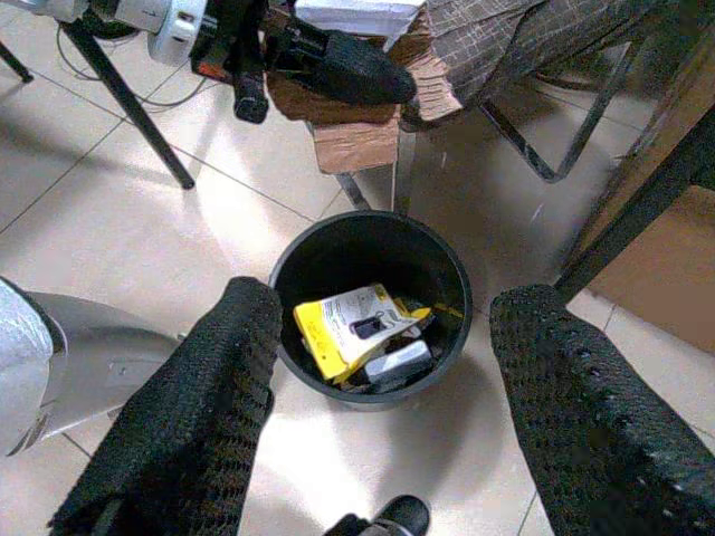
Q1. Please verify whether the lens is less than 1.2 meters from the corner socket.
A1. not found

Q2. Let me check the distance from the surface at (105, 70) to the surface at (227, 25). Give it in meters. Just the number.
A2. 0.549

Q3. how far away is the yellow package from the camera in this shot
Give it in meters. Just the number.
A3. 0.629

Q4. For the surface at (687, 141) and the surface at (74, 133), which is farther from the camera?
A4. surface at (74, 133)

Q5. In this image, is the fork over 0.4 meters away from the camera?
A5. not found

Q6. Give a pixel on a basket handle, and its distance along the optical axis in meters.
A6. not found

